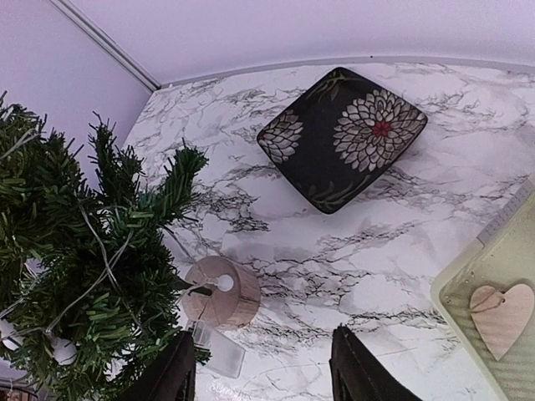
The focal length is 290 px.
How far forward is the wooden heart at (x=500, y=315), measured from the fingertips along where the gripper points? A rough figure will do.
0.07 m
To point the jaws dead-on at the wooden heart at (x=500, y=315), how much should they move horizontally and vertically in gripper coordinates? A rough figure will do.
right 0.24 m; down 0.11 m
